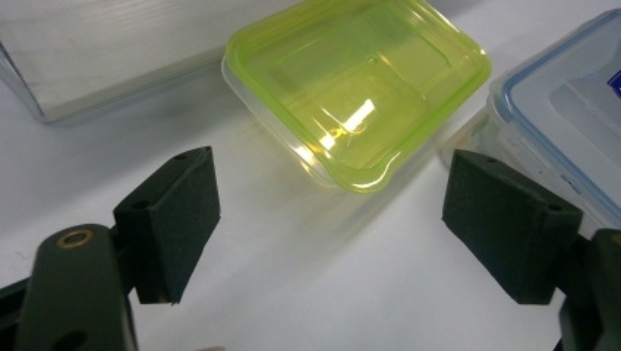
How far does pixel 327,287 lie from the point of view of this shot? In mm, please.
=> Estimated at 170 mm.
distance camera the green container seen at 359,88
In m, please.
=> The camera is 0.239 m from the green container seen at 359,88.
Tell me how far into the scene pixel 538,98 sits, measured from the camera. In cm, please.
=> It's roughly 17.0 cm from the lens.
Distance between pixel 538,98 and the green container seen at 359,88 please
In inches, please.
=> Somewhere around 4.4 in.
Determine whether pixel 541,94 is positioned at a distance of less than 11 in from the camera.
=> yes
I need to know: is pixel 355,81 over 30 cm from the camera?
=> no
